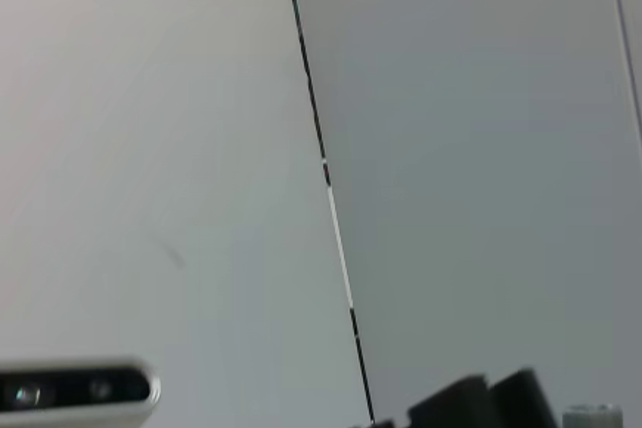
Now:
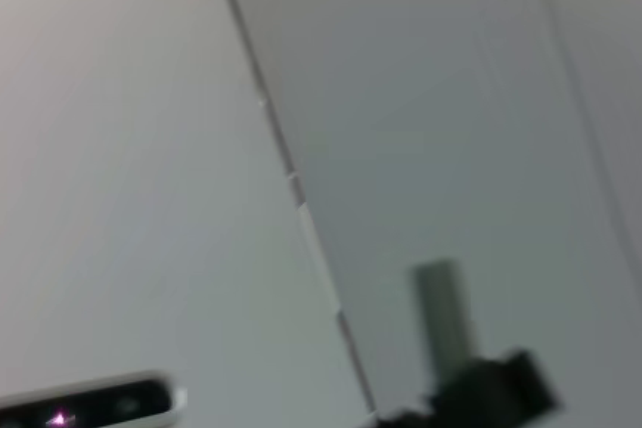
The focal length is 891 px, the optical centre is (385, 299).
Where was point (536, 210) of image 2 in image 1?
[579, 242]
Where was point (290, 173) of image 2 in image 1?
[322, 159]
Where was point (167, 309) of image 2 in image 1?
[178, 282]
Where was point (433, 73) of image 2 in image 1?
[492, 83]
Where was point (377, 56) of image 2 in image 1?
[435, 57]
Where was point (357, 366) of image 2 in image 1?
[362, 370]
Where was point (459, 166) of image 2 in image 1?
[504, 183]
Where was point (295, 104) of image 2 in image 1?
[341, 93]
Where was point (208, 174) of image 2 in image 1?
[241, 151]
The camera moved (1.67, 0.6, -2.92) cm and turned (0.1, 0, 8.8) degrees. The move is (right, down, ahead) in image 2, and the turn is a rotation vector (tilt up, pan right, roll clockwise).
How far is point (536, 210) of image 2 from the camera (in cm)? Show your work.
Same point in image 1: (579, 242)
Lens distortion: small
With the camera's turn undone = (579, 242) rotated by (-0.1, 0, -8.8) degrees = (568, 215)
Shift in x = 568 - 536 = 32 px
Pixels from centre = 568 - 385 = 183 px
Depth = (focal length × move right - pixels from centre × move ahead) / shift = (891 × 1.67 - 183 × (-2.92)) / 32 = (1487.97 - (-534.36)) / 32 = 2022.33 / 32 = 63.2 cm
